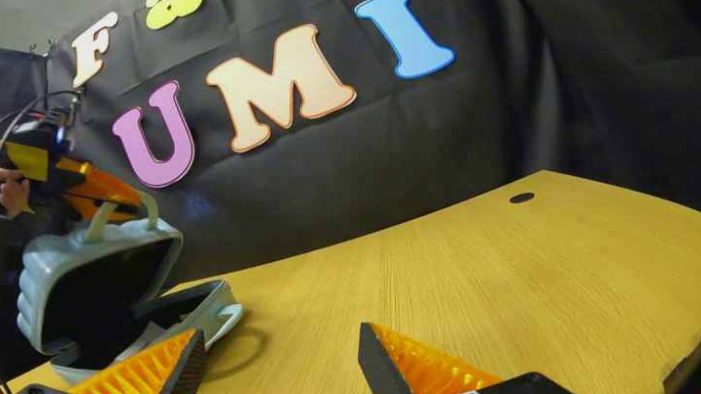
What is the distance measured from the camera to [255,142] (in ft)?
2.697

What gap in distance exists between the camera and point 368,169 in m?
0.794

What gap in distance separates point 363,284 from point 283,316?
13.9cm

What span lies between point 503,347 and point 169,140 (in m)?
1.001

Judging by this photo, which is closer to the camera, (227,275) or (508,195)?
(508,195)

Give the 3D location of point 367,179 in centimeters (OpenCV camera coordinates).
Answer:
(4.4, -5.0, 79.7)

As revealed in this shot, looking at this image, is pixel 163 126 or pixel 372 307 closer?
pixel 372 307

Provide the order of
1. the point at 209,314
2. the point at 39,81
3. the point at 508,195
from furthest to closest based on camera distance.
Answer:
the point at 39,81 → the point at 508,195 → the point at 209,314

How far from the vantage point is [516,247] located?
0.411 m

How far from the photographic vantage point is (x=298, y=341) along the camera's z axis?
14.04 inches

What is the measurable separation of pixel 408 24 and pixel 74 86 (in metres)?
1.312

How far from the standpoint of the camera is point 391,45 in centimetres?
75.0

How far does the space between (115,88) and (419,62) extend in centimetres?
104.0

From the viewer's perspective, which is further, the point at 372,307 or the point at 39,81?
the point at 39,81

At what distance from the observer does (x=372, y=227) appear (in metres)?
0.810

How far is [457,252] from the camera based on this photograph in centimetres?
48.1

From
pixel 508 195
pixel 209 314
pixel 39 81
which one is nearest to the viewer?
pixel 209 314

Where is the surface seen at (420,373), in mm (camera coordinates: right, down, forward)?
(32, 76, 101)

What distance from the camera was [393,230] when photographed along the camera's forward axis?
2.489 ft

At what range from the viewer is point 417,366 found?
108 mm

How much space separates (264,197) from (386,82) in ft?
1.580

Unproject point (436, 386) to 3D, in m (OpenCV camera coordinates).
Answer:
(0.036, 0.076, 0.091)

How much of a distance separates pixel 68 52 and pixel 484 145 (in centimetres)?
170.0
